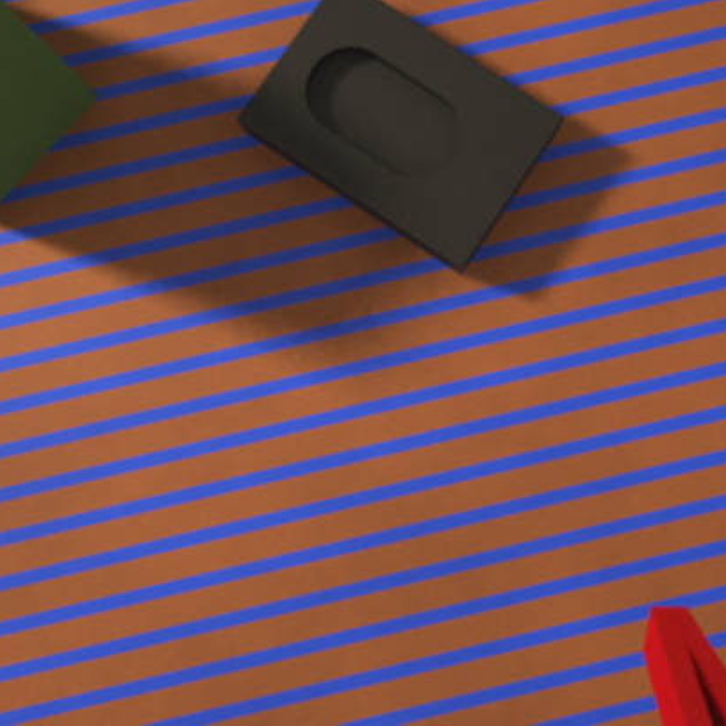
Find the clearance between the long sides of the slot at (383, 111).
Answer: 20 mm.
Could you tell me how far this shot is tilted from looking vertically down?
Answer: 4 degrees.
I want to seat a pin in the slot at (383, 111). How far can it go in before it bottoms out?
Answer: 4 mm.
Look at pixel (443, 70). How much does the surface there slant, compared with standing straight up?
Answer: 90 degrees.
